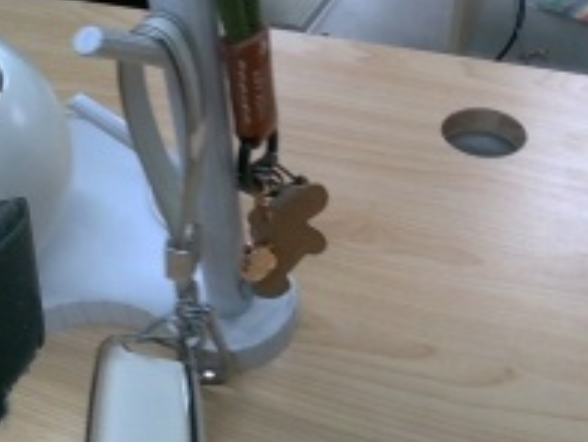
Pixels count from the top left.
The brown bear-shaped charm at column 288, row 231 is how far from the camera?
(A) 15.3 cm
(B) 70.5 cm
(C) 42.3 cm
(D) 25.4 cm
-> D
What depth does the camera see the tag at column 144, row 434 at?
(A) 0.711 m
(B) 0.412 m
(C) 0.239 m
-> C
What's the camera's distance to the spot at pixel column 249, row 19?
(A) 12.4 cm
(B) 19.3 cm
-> B
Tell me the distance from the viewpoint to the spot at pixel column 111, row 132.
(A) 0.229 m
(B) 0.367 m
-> A
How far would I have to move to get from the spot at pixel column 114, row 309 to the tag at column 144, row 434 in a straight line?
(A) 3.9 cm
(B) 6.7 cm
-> B
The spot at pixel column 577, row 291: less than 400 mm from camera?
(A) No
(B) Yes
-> B
